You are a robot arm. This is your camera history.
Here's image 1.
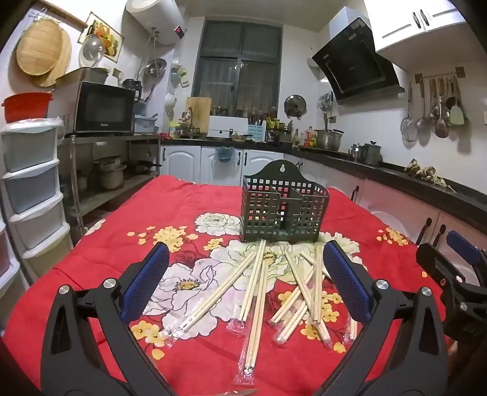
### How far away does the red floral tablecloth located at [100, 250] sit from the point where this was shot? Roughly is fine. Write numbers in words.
Twenty-five centimetres

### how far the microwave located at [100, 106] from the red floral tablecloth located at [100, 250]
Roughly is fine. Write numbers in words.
Eighty-four centimetres

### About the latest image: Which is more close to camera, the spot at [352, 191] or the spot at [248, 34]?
The spot at [352, 191]

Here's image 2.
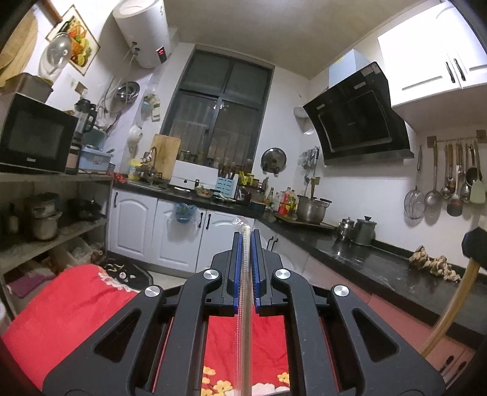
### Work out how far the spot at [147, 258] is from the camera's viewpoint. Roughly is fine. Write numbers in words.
One hundred forty centimetres

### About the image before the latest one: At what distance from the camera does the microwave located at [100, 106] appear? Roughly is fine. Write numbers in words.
Sixty-eight centimetres

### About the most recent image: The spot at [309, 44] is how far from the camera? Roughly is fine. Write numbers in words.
One hundred fifty-two centimetres

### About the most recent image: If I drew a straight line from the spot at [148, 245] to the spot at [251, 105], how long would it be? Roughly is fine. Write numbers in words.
One hundred ninety-five centimetres

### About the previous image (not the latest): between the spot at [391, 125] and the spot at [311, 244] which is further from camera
The spot at [391, 125]

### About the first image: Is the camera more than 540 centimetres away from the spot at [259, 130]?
No

